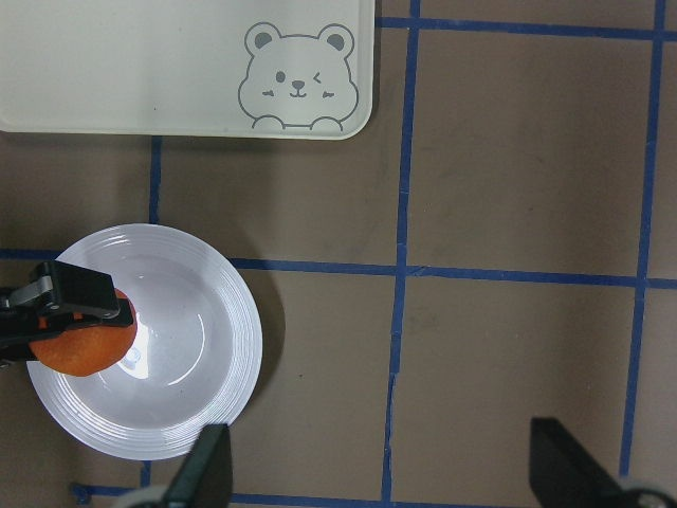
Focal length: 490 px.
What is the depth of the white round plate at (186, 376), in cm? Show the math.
Actual size ≈ 22.6 cm
Opposite edges: (118, 456), (182, 231)
Apparent size = √((182 - 118)² + (456 - 231)²) = 234 px
Distance = focal length × actual size / apparent size = 490 × 22.6 / 234 = 47.3 cm
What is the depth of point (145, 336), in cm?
48.4
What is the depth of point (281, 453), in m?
0.499
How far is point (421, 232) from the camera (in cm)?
48.4
